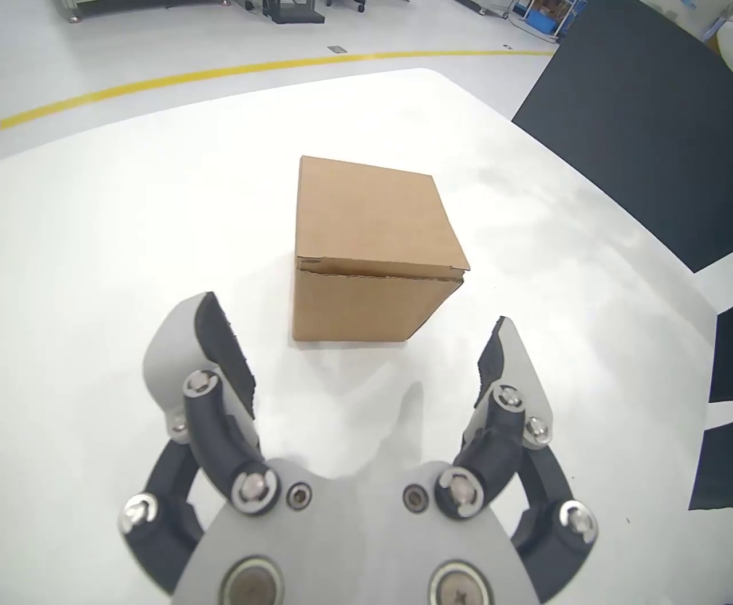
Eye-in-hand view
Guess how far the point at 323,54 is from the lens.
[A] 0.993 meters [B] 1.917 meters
B
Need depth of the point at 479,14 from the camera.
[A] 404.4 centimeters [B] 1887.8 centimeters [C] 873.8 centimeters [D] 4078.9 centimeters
A
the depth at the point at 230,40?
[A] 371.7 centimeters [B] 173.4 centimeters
B
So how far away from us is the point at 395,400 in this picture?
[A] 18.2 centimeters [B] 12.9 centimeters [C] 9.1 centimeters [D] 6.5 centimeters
A
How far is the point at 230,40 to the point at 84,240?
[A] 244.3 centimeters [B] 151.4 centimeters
A
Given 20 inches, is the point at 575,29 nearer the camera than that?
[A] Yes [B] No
B
